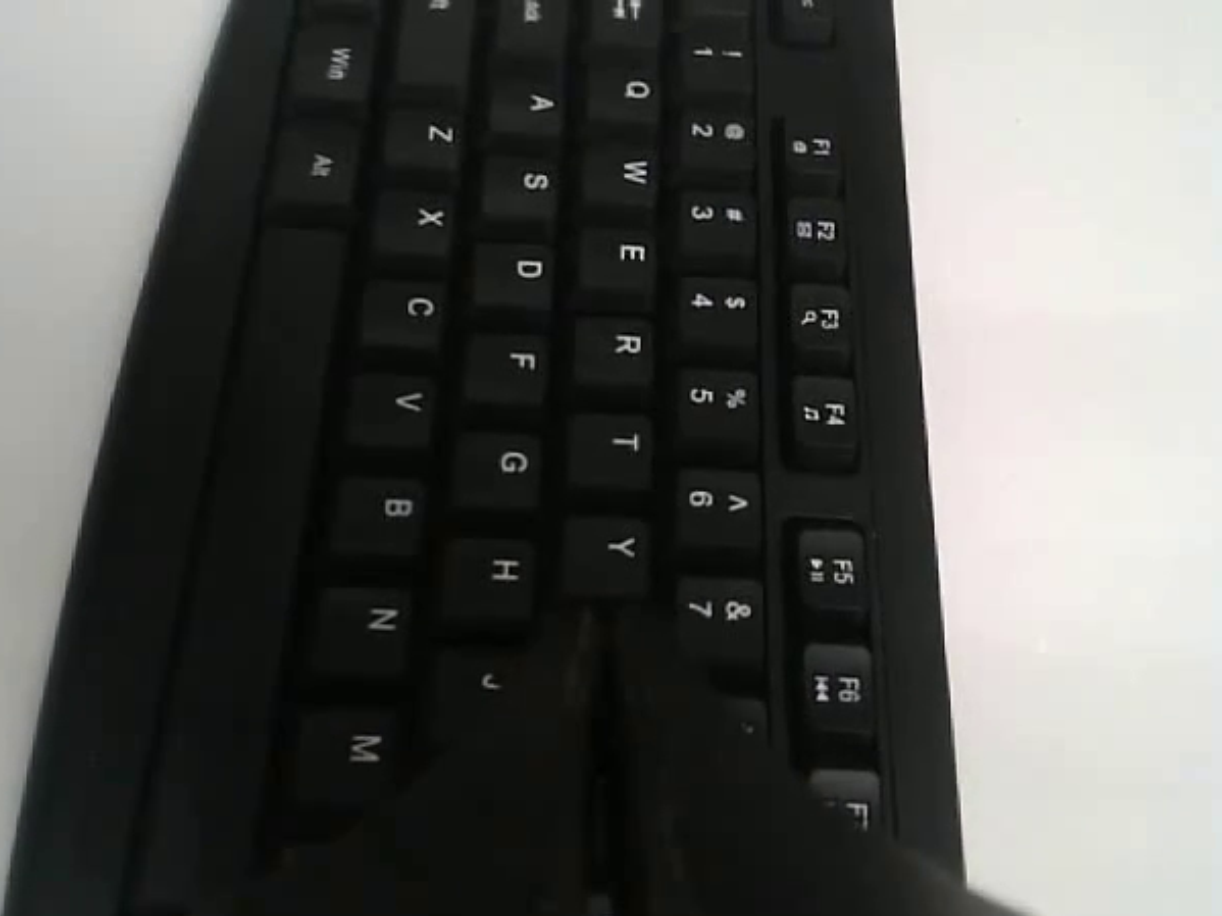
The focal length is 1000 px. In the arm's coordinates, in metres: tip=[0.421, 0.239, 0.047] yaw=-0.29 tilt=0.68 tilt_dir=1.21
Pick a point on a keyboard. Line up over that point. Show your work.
Keyboard: at (525, 317)
Going straight down, the gripper lands at: (578, 743)
Error right in the image ≈ -0.011 m
Error up in the image ≈ 0.074 m
Image right, in the arm's axes = (cos(yaw), sin(yaw)) = (cos(-0.29), sin(-0.29)) = (0.958, -0.286)
Image up, in the arm's axes = (-sin(yaw), cos(yaw)) = (0.286, 0.958)
Move = error right × image right + error up × image up = -0.011 × (0.958, -0.286) + 0.074 × (0.286, 0.958) = (0.011, 0.074) m
Goal = tip + move = (0.421, 0.239) + (0.011, 0.074) = (0.432, 0.313) m
Distance to move = √(0.011² + 0.074²) = 0.075 m
Lined up before moving (within 0.02 m)? 0.075 ≥ 0.02, so no
